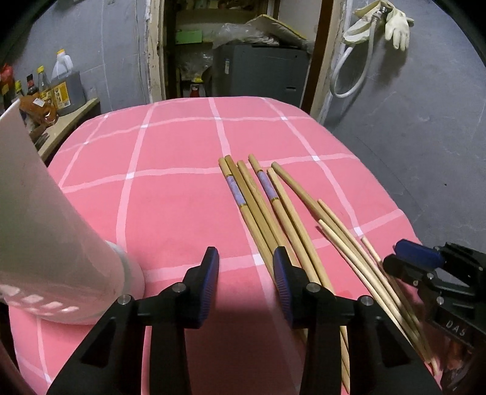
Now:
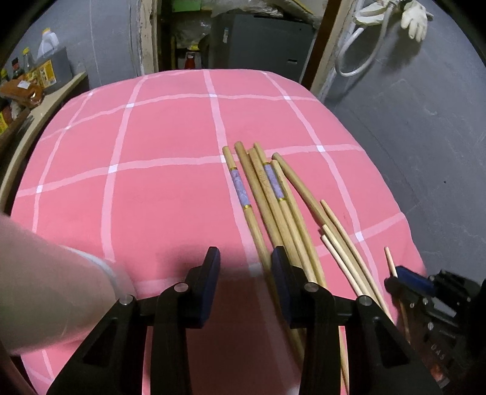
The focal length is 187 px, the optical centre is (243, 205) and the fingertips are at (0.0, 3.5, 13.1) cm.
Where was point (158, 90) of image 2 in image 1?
[169, 114]
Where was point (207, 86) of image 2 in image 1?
[212, 110]
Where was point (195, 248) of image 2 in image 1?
[201, 240]
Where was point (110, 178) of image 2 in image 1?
[127, 183]
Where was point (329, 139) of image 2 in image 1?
[324, 150]
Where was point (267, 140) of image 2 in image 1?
[267, 153]
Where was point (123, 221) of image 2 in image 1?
[138, 218]
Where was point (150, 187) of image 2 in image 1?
[163, 190]
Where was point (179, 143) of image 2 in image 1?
[189, 157]
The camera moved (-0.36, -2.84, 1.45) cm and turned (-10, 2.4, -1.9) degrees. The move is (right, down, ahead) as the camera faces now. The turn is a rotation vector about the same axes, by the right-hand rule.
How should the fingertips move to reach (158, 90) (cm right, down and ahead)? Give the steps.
Same point in image 1: (169, 114)
Lens distortion: too large to triangulate
Estimated depth ≈ 19.9 cm
Right of the camera ≈ -11.6 cm
Down from the camera ≈ -15.5 cm
From the fingertips = (right, down, depth) - fingertips = (-11.6, -15.5, 19.9) - (0.0, 3.5, 13.1) = (-11.6, -19.0, 6.8) cm
Between the fingers? no
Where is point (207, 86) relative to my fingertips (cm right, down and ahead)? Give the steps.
Same point in image 1: (212, 110)
Lens distortion: too large to triangulate
Estimated depth ≈ 22.0 cm
Right of the camera ≈ -5.1 cm
Down from the camera ≈ -16.7 cm
From the fingertips = (right, down, depth) - fingertips = (-5.1, -16.7, 22.0) - (0.0, 3.5, 13.1) = (-5.1, -20.2, 8.9) cm
Between the fingers? no
